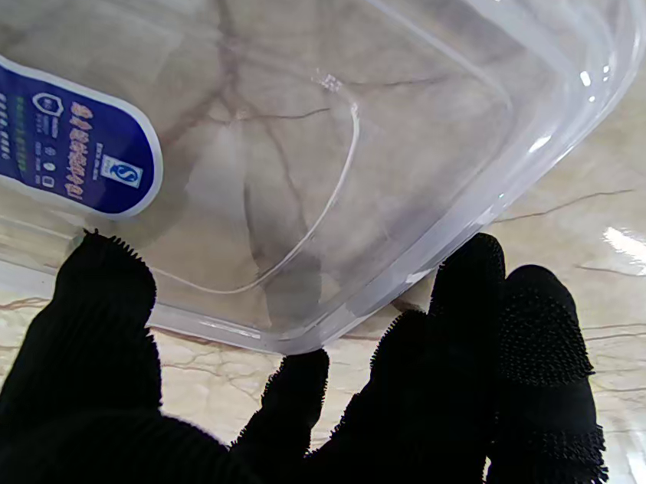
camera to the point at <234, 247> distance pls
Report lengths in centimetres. The depth is 13.3 centimetres.
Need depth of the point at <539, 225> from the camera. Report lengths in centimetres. About 12.3 centimetres.
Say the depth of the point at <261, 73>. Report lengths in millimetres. The point at <261, 73> sits about 90 millimetres away.
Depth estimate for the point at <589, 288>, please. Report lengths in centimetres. Estimated at 14.6 centimetres.
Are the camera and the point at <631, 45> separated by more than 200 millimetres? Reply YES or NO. NO
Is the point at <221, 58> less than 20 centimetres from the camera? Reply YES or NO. YES
